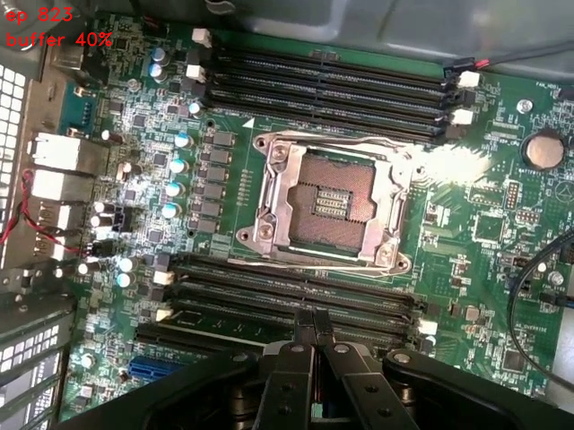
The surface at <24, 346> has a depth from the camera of 17.7 cm.
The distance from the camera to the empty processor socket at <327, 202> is 20.4 cm.
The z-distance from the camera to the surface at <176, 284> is 20.1 cm.
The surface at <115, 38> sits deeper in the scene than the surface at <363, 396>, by 13.2 cm.
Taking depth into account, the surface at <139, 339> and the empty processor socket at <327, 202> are 13.5 cm apart.
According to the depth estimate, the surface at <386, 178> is 20.0 cm from the camera.
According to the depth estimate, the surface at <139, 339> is 20.3 cm from the camera.
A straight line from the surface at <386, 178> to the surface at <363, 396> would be 14.1 cm long.
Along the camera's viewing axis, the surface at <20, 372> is 17.7 cm out.
